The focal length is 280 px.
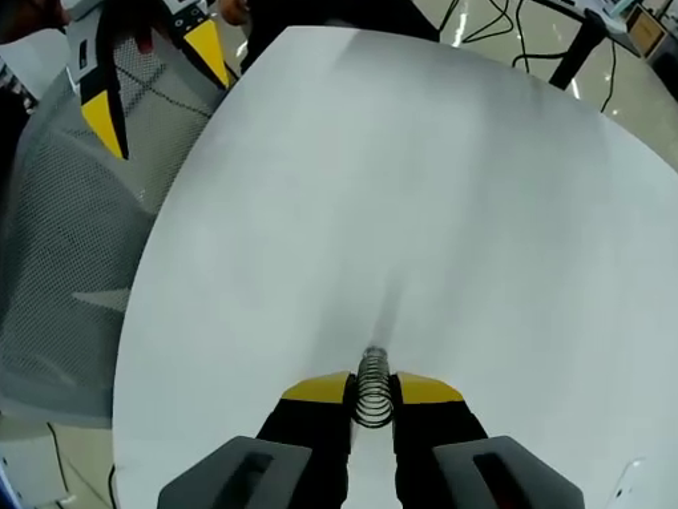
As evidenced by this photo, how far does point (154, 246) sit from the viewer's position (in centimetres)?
22.8

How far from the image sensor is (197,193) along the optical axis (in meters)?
0.236

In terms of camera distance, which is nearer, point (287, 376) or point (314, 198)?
point (287, 376)

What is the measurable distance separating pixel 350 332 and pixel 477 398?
108mm

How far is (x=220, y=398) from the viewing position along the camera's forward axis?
0.187m

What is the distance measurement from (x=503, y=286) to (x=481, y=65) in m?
0.265

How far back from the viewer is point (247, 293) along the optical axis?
207mm

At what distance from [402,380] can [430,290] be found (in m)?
0.105

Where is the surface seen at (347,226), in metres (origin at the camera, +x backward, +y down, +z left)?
(-0.212, -0.021, -0.006)

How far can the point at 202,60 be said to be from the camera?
0.124 m

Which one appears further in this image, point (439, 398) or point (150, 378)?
point (150, 378)

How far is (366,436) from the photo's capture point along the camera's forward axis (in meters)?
0.170

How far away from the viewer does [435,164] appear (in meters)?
0.219

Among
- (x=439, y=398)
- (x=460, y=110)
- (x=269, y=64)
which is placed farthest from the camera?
(x=269, y=64)

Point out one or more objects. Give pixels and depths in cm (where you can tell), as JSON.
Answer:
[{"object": "spring", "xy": [372, 399], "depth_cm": 10.2}, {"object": "grey mesh chair", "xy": [65, 249]}]

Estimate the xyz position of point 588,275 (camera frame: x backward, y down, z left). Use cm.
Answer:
(-17.8, 2.0, -22.1)

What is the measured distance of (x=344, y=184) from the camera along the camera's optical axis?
0.221 m

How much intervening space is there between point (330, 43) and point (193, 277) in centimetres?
30.7
